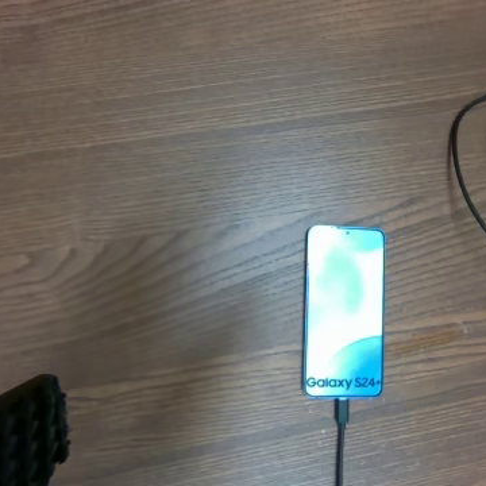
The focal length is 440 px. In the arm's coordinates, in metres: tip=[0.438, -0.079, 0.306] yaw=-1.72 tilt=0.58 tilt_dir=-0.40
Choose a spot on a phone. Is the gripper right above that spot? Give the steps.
Phone: pixel (344, 316)
Where the gripper would land: (222, 314)
Offset right in the image ≈ 0.113 m
Offset up in the image ≈ -0.001 m
Image right, in the arm's axes = (cos(yaw), sin(yaw)) = (cos(-1.72), sin(-1.72)) = (-0.149, -0.989)
Image up, in the arm's axes = (-sin(yaw), cos(yaw)) = (0.989, -0.149)
Move = offset right · image right + offset up · image up = 0.113 · (-0.149, -0.989) + (-0.001) · (0.989, -0.149) = (-0.018, -0.112) m
New position = tip + move = (0.438, -0.079) + (-0.018, -0.112) = (0.420, -0.191) m
Distance to move = √((-0.018)² + (-0.112)²) = 0.113 m
Lined up (within 0.02 m)? 0.113 ≥ 0.02, so no
